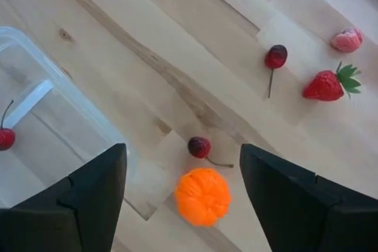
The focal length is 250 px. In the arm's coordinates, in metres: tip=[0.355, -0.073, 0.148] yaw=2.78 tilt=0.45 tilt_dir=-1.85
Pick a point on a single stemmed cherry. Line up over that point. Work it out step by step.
Single stemmed cherry: pixel (1, 137)
Spot straight below the gripper: (183, 143)
Error right in the image ≈ -0.174 m
Error up in the image ≈ 0.006 m
Image right, in the arm's axes = (cos(yaw), sin(yaw)) = (cos(2.78), sin(2.78)) = (-0.935, 0.354)
Image up, in the arm's axes = (-sin(yaw), cos(yaw)) = (-0.354, -0.935)
Move = error right × image right + error up × image up = -0.174 × (-0.935, 0.354) + 0.006 × (-0.354, -0.935) = (0.161, -0.067) m
New position = tip + move = (0.355, -0.073) + (0.161, -0.067) = (0.516, -0.140) m
Length of the move = √(0.161² + (-0.067)²) = 0.174 m
Lined up before the move (within 0.02 m)? 0.174 ≥ 0.02, so no
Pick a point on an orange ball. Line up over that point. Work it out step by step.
Orange ball: pixel (202, 196)
Spot straight below the gripper: (183, 143)
Error right in the image ≈ 0.017 m
Error up in the image ≈ -0.046 m
Image right, in the arm's axes = (cos(yaw), sin(yaw)) = (cos(2.78), sin(2.78)) = (-0.935, 0.354)
Image up, in the arm's axes = (-sin(yaw), cos(yaw)) = (-0.354, -0.935)
Move = error right × image right + error up × image up = 0.017 × (-0.935, 0.354) + (-0.046) × (-0.354, -0.935) = (0.000, 0.049) m
New position = tip + move = (0.355, -0.073) + (0.000, 0.049) = (0.355, -0.024) m
Length of the move = √(0.000² + 0.049²) = 0.049 m
Lined up before the move (within 0.02 m)? 0.049 ≥ 0.02, so no
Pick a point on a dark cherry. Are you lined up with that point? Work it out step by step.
Dark cherry: pixel (198, 147)
Spot straight below the gripper: (183, 143)
Error right in the image ≈ 0.015 m
Error up in the image ≈ -0.004 m
Image right, in the arm's axes = (cos(yaw), sin(yaw)) = (cos(2.78), sin(2.78)) = (-0.935, 0.354)
Image up, in the arm's axes = (-sin(yaw), cos(yaw)) = (-0.354, -0.935)
Move = error right × image right + error up × image up = 0.015 × (-0.935, 0.354) + (-0.004) × (-0.354, -0.935) = (-0.013, 0.009) m
New position = tip + move = (0.355, -0.073) + (-0.013, 0.009) = (0.342, -0.064) m
Length of the move = √((-0.013)² + 0.009²) = 0.016 m
Lined up (within 0.02 m)? 0.016 < 0.02, so yes
